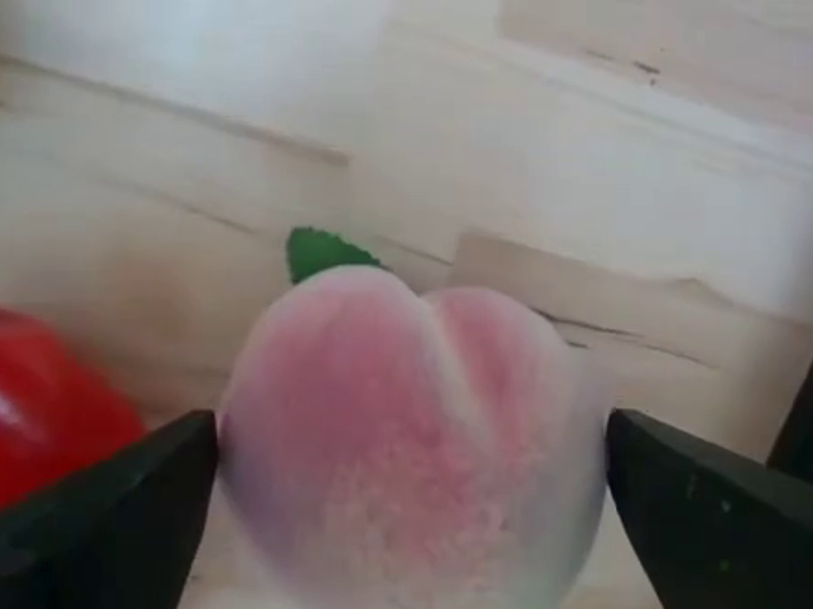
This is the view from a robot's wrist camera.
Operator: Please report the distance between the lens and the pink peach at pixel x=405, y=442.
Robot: The z-distance from the camera to the pink peach at pixel x=405, y=442 is 101 millimeters.
